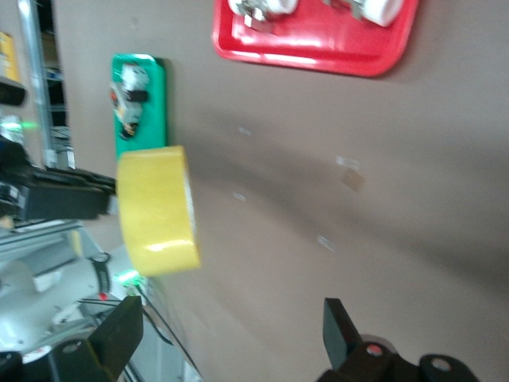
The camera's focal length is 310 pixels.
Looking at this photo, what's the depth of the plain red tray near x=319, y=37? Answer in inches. Looks like 16.4 in.
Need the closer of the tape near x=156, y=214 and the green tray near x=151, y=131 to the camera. The tape is closer to the camera.
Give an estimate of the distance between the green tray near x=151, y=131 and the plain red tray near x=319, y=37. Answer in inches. Close to 21.1 in.
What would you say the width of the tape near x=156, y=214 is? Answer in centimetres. I'd say 7.0 cm.
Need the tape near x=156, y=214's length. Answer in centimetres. Roughly 13.1 cm at its longest.
